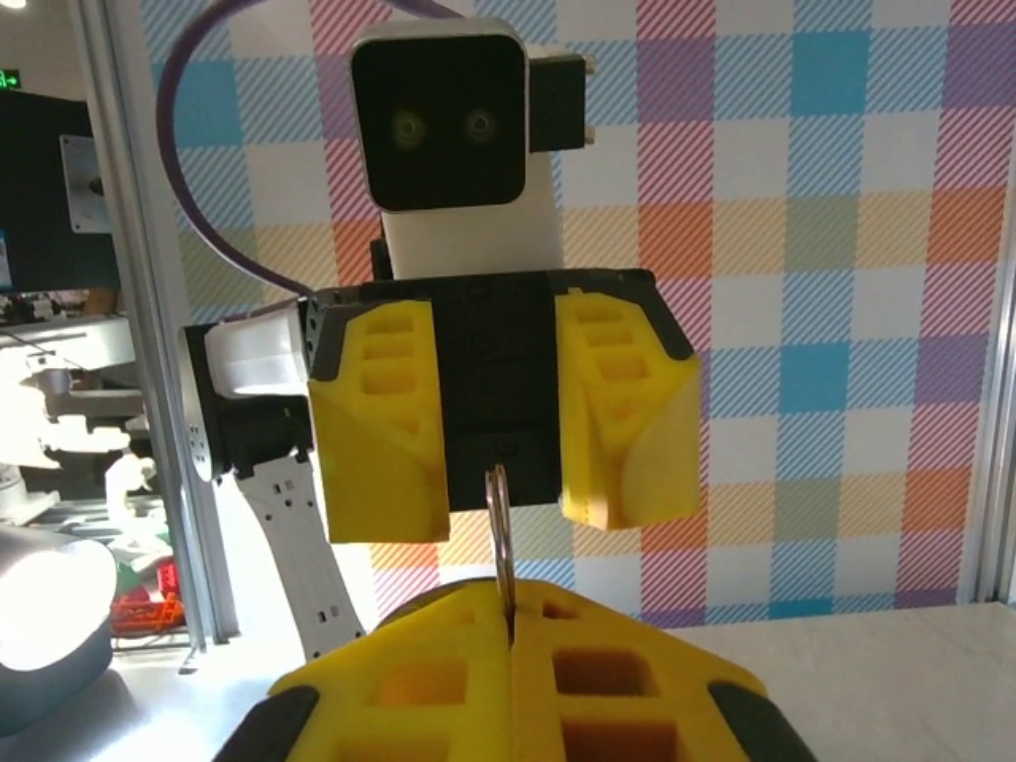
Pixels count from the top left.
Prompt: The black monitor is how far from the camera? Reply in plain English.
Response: I'd say 75 cm.

